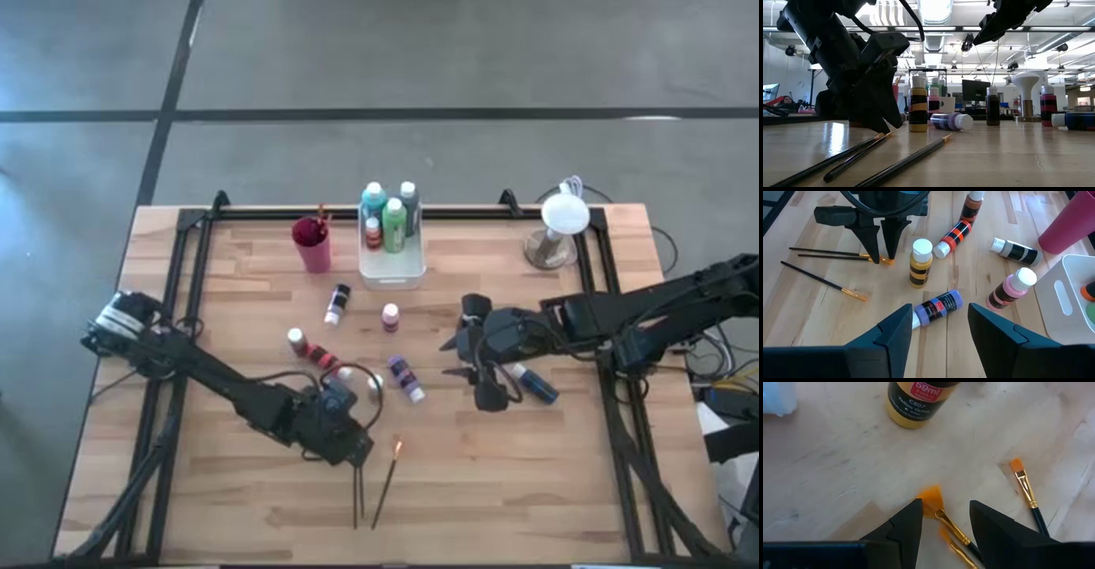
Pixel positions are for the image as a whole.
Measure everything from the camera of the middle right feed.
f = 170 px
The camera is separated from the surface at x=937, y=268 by 13.1 inches.
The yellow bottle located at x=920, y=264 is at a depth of 9.6 inches.
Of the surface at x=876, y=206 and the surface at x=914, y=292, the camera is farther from the surface at x=914, y=292.
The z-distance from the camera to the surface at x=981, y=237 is 15.1 inches.
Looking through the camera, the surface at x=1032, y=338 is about 2.5 inches away.
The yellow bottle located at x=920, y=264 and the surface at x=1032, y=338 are 7.6 inches apart.
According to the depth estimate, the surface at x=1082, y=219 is 11.9 inches from the camera.
